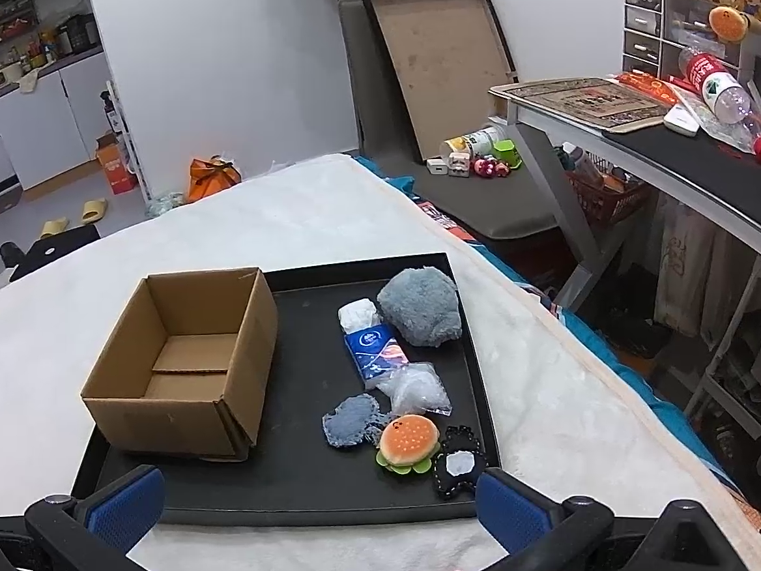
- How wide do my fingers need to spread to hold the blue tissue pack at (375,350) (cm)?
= 5.0
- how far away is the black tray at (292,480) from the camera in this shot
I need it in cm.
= 43.1
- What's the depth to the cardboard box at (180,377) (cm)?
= 53.0
